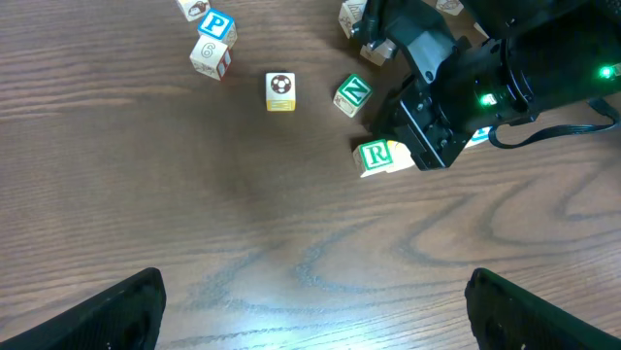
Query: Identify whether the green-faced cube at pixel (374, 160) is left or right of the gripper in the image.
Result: right
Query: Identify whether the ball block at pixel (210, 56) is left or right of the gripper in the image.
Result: left
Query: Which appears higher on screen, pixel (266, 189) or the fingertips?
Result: pixel (266, 189)
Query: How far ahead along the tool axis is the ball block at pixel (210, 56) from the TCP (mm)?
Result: about 272mm
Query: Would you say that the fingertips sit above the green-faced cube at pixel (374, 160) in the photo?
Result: no
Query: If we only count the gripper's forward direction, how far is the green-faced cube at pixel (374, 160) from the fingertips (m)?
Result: about 0.223m
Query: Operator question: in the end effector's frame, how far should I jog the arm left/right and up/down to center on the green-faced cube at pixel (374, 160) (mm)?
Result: right 62mm, down 55mm
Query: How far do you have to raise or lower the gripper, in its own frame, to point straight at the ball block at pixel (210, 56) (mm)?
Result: up 39mm
